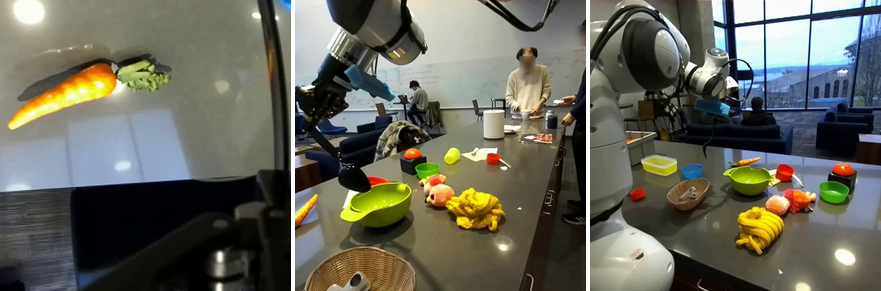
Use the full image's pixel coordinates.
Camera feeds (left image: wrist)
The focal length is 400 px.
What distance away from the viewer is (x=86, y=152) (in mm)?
666

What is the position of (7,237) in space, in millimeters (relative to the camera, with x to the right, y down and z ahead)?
(-886, 603, 2778)

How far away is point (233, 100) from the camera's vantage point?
63.0 centimetres

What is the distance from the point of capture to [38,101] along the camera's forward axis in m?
0.502

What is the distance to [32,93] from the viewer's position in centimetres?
54.7

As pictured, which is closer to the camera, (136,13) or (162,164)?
(136,13)

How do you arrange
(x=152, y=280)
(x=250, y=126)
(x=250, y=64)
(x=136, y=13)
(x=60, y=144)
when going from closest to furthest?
(x=152, y=280) → (x=136, y=13) → (x=250, y=64) → (x=60, y=144) → (x=250, y=126)

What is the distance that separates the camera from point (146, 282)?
9.5 cm

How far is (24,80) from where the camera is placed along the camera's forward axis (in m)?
0.529

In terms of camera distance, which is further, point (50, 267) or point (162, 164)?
point (50, 267)

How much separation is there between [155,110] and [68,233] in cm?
243.6

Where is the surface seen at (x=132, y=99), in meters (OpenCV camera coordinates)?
(-0.018, -0.066, 0.588)

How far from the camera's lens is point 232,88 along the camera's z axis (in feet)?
1.989

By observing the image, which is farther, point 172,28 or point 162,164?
point 162,164

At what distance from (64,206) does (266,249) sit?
2.614 m

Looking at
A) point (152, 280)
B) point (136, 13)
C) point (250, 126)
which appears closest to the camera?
point (152, 280)

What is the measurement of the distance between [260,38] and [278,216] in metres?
0.463

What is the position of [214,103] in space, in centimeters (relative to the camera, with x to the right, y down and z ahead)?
(11.0, -6.7, 62.9)

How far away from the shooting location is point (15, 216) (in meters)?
2.619

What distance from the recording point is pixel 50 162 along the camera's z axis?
667 millimetres

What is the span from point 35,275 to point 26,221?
84.2cm

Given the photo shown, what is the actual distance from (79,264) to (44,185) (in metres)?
1.332

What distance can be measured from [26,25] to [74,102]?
3.88 inches
